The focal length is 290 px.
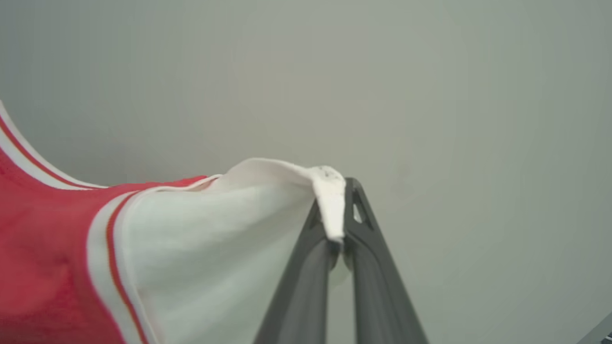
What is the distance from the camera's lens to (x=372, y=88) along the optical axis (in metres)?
0.304

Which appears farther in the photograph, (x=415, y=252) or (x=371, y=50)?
(x=415, y=252)

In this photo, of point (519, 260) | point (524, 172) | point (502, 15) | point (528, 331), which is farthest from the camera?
point (528, 331)

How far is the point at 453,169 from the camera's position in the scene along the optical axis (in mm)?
317

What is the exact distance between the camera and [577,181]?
29.8cm

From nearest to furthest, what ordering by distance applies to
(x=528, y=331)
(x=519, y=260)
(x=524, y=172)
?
(x=524, y=172), (x=519, y=260), (x=528, y=331)

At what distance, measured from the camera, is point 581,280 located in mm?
333

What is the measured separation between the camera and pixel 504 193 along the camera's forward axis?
0.315 m

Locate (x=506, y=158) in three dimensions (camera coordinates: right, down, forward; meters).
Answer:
(0.227, -0.015, 0.303)

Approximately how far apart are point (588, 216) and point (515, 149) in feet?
0.428

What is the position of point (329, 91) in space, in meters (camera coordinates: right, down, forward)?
(0.027, -0.091, 0.321)

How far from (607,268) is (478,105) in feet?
0.917

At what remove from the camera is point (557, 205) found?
0.309 meters

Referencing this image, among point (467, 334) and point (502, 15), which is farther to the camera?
point (467, 334)

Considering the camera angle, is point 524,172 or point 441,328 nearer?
point 524,172

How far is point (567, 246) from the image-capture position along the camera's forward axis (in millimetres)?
322

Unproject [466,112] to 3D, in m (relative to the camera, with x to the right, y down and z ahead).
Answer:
(0.176, -0.065, 0.297)

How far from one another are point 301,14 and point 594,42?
0.312 metres

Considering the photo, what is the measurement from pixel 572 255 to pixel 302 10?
0.437 metres

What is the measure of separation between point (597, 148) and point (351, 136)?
0.279 meters

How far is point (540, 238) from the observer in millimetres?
323

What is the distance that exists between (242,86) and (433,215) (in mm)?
277

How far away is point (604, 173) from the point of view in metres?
0.292
